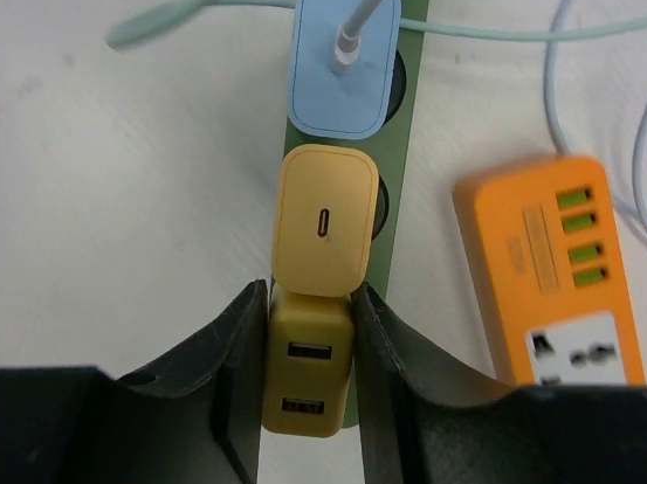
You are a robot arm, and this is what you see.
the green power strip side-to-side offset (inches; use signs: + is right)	1
